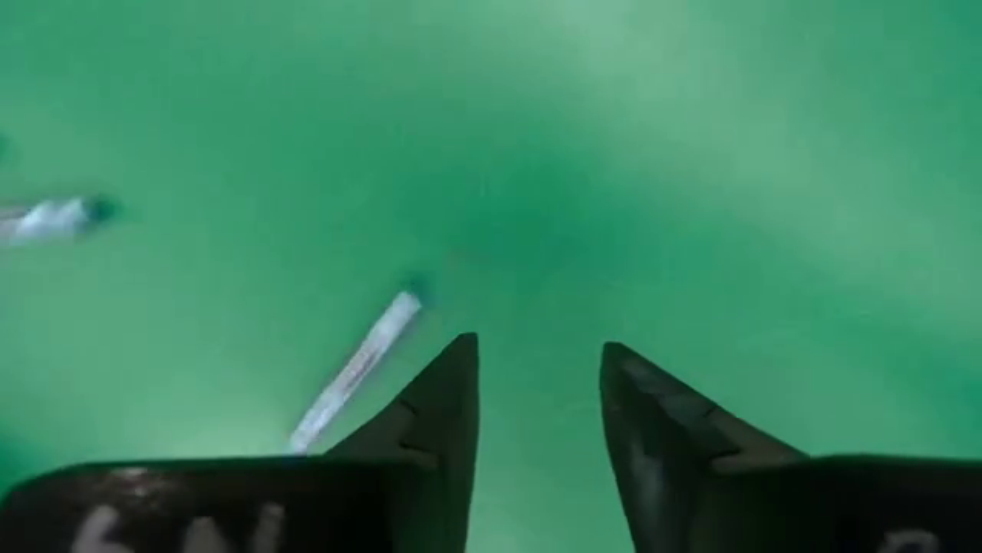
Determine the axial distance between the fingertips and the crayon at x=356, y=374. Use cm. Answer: 5.5 centimeters.
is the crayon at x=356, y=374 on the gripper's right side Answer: No.
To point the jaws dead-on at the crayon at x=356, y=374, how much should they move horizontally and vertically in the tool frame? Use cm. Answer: Left 6.0 centimeters and down 3.6 centimeters.
